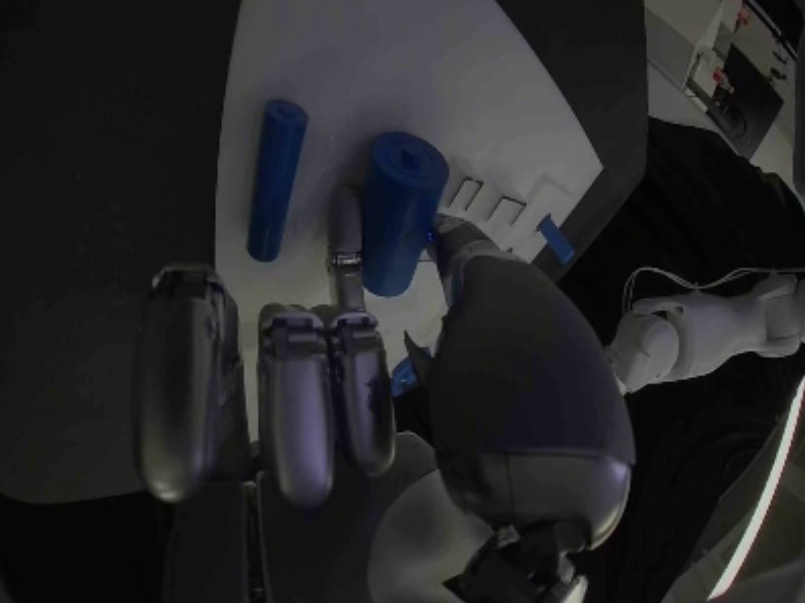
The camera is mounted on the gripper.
which one closer to camera, the thick blue cylinder @ [401, 208] or the thinner blue rod @ [273, 179]?

The thinner blue rod.

How long is the thinner blue rod @ [273, 179] physically in cm?

About 5.0 centimetres.

